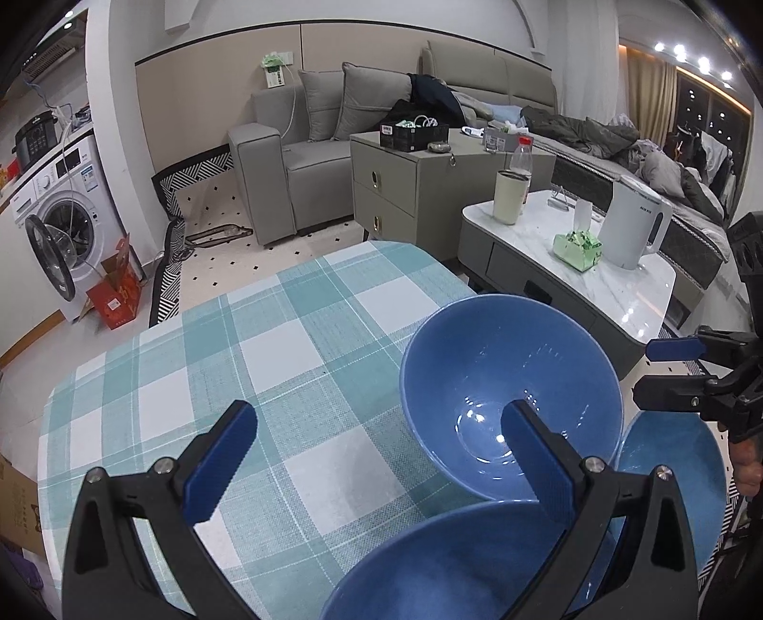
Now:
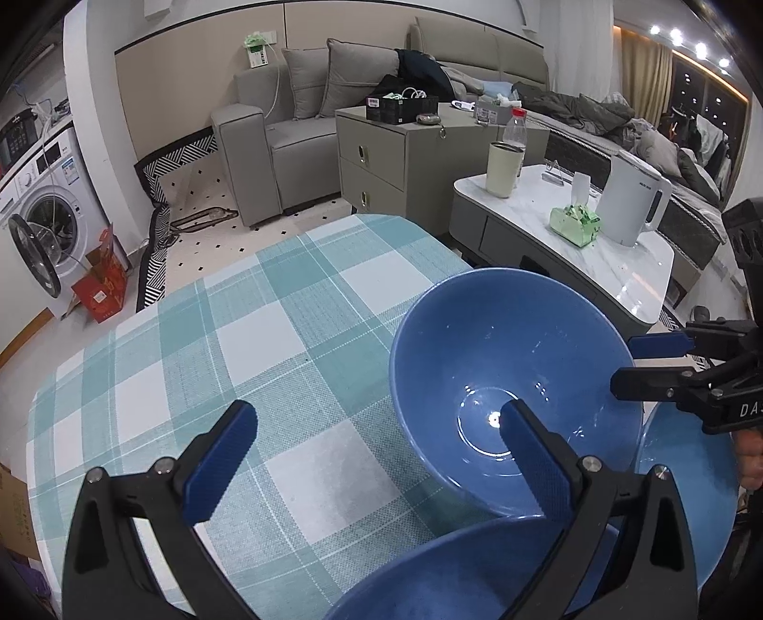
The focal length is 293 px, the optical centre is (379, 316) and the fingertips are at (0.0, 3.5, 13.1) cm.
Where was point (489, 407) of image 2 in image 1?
[487, 416]
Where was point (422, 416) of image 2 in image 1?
[430, 422]
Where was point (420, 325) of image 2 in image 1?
[427, 343]
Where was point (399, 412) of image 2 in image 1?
[409, 419]
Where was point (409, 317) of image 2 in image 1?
[417, 336]
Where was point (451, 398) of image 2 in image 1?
[454, 408]
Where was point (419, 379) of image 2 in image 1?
[427, 390]
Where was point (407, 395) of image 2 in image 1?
[416, 404]
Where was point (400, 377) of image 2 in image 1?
[409, 388]
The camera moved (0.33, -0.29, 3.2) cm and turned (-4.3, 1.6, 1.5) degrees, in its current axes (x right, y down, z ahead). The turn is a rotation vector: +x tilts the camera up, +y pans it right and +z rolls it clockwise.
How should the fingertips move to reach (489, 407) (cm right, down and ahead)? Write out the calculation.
Same point in image 1: (487, 416)
Lens distortion: too large to triangulate
Estimated depth ~ 20.3 cm
Right of the camera ~ 8.3 cm
Down from the camera ~ 6.8 cm
Offset = (right, down, depth) - fingertips = (8.3, 6.8, 20.3) - (0.0, 3.5, 13.1) = (8.3, 3.3, 7.2) cm
Between the fingers? no
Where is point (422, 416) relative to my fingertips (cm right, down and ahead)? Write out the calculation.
Same point in image 1: (430, 422)
Lens distortion: too large to triangulate
Estimated depth ~ 15.8 cm
Right of the camera ~ 2.5 cm
Down from the camera ~ 5.6 cm
Offset = (right, down, depth) - fingertips = (2.5, 5.6, 15.8) - (0.0, 3.5, 13.1) = (2.5, 2.1, 2.7) cm
Between the fingers? no
